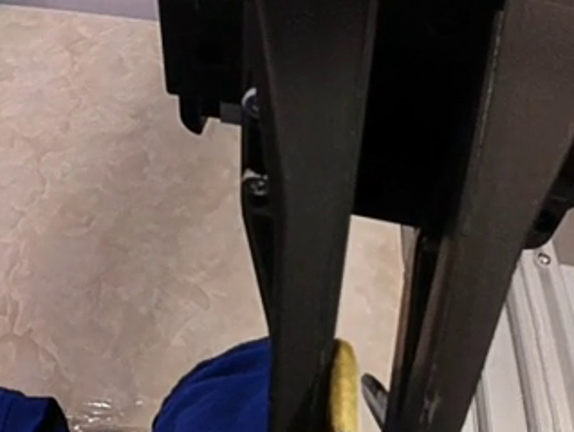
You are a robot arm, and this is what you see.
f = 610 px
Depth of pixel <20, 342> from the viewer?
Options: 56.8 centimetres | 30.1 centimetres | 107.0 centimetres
30.1 centimetres
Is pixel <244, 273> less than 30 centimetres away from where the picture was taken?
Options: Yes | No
No
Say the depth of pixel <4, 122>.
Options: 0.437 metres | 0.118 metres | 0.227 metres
0.437 metres
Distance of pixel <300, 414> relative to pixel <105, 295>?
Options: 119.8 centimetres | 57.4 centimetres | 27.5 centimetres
27.5 centimetres
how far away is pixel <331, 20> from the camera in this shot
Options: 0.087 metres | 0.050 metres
0.087 metres
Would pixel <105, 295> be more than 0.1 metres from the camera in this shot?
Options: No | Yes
Yes
